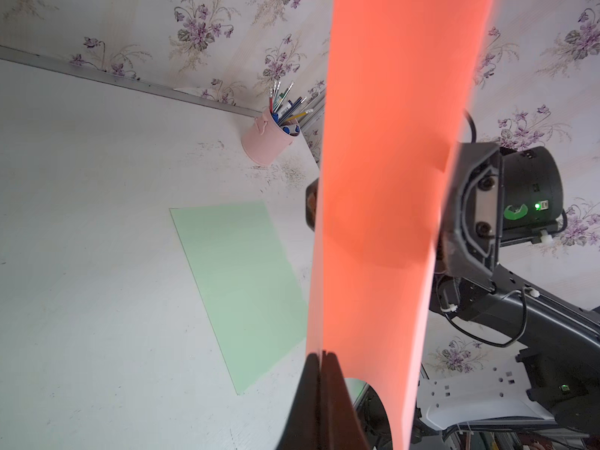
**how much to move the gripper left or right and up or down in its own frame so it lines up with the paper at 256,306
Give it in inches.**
Shift 5 inches to the left and 10 inches down.

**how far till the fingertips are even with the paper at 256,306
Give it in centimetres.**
I'd say 29 centimetres.

